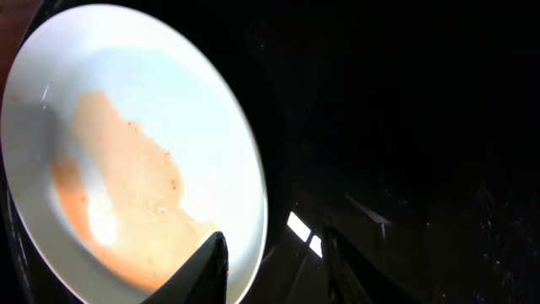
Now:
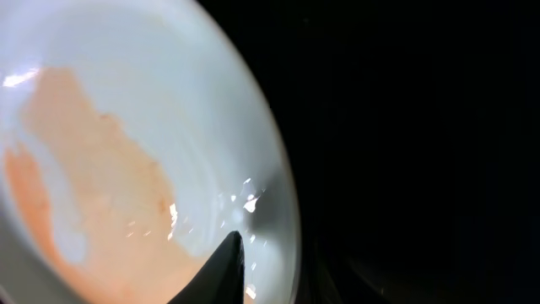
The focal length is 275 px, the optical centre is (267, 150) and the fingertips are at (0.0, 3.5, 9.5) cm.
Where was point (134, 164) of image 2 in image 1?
[151, 158]
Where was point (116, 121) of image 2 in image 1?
[137, 125]
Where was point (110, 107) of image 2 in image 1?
[133, 115]
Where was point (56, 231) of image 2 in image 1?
[93, 219]
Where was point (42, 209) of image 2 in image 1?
[81, 202]
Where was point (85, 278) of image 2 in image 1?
[116, 253]
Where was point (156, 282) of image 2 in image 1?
[171, 249]
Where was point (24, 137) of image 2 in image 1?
[67, 146]
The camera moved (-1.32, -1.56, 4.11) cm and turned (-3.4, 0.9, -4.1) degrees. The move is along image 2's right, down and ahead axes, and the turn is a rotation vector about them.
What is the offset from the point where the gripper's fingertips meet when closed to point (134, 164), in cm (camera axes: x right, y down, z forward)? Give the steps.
In image 1: (151, 158)
Lens distortion: small
With the camera's turn undone = (151, 158) rotated by (3.4, -0.9, 4.1) degrees = (146, 133)
Parallax in y = 133 - 164 = -31 px
Pixels from centre = 133 - 150 = -17 px
Depth = (focal length × move down - pixels from centre × move ahead) / parallax = (275 × (-1.56) - (-17) × 4.11) / (-31) = (-429 - (-69.87)) / (-31) = -359.13 / (-31) = 11.6 cm
Right of the camera = (x - centre x) × depth / focal length = (134 - 267) × 11.6 / 275 = -5.6 cm
Down from the camera = (y - centre y) × depth / focal length = (164 - 150) × 11.6 / 275 = 0.6 cm
Offset = (right, down, depth) - fingertips = (-5.6, 0.6, 11.6) - (0.0, 3.5, 9.5) = (-5.6, -2.9, 2.1) cm
Between the fingers? no
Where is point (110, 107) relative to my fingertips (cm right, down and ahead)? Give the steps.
In image 1: (133, 115)
Lens distortion: small, but the point shifts too little to triangulate reliably
Estimated depth ≈ 11.2 cm
Right of the camera = (x - centre x) × depth / focal length = (110 - 267) × 11.2 / 275 = -6.4 cm
Down from the camera = (y - centre y) × depth / focal length = (107 - 150) × 11.2 / 275 = -1.8 cm
Offset = (right, down, depth) - fingertips = (-6.4, -1.8, 11.2) - (0.0, 3.5, 9.5) = (-6.4, -5.3, 1.7) cm
Between the fingers? no
